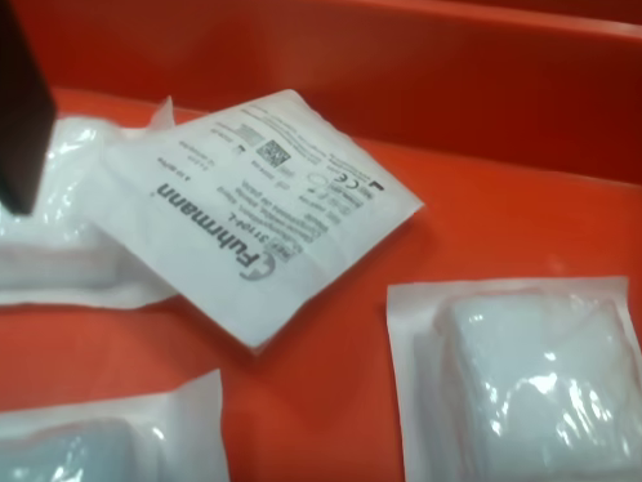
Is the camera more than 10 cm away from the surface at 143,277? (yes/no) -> Yes
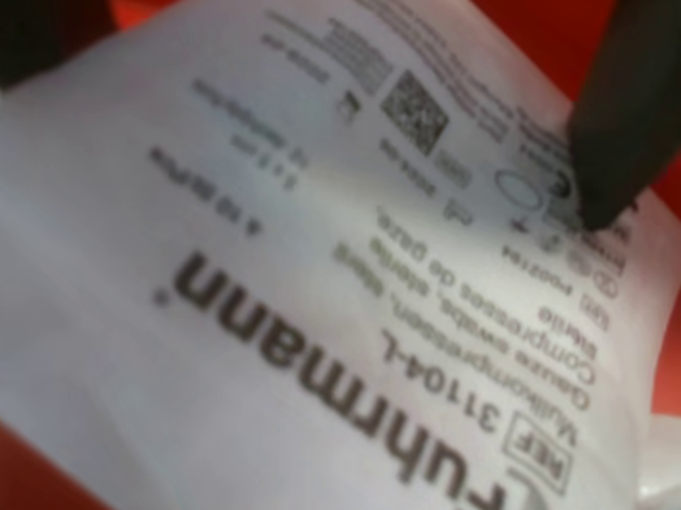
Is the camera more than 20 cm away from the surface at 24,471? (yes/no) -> No
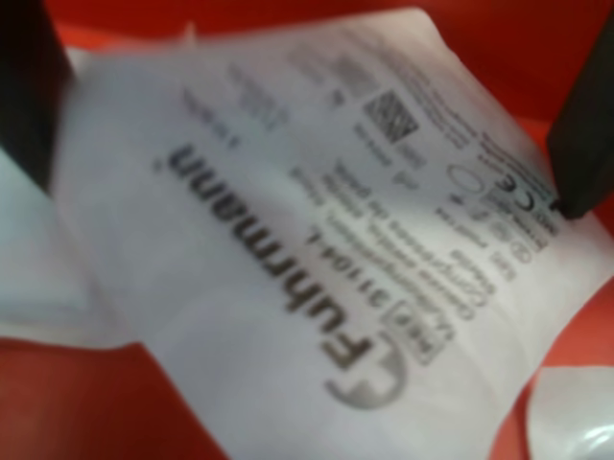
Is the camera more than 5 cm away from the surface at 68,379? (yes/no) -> Yes
